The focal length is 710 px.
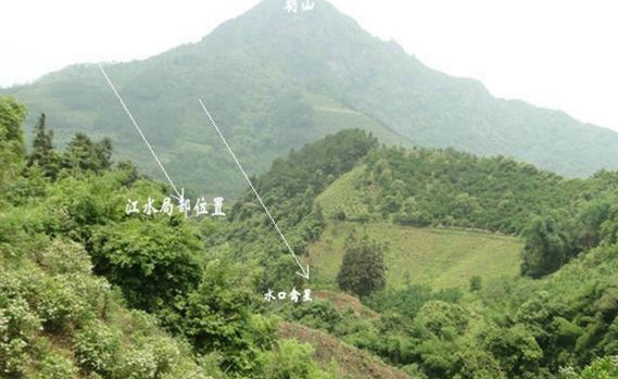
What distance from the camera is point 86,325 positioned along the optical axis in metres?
7.78

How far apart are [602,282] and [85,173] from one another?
61.5 ft

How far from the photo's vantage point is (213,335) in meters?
11.1

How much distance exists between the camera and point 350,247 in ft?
161

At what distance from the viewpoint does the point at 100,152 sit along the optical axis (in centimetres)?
2882

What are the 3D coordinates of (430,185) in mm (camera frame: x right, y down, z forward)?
(10429, -375, 61334)

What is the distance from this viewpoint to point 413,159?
65487mm

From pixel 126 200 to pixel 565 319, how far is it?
19.7 m

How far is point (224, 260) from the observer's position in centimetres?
1161

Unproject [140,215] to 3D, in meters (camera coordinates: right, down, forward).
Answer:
(-2.80, 0.43, 11.83)

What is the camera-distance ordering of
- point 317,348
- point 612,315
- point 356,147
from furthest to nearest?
point 356,147, point 612,315, point 317,348

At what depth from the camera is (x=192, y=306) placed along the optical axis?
1115 cm

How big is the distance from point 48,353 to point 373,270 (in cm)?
3524

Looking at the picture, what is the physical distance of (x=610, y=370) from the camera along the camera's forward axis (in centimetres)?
1081

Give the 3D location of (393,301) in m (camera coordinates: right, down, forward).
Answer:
(4.61, 6.10, 38.99)

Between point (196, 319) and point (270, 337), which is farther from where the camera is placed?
point (270, 337)

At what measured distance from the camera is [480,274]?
47111 mm

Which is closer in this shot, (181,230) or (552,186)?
(181,230)

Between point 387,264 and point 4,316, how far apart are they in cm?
4581

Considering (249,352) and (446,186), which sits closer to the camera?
(249,352)

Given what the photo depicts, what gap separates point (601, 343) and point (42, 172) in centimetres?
1890

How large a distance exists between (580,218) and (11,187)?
39.3 metres

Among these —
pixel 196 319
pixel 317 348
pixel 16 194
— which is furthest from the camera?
pixel 317 348
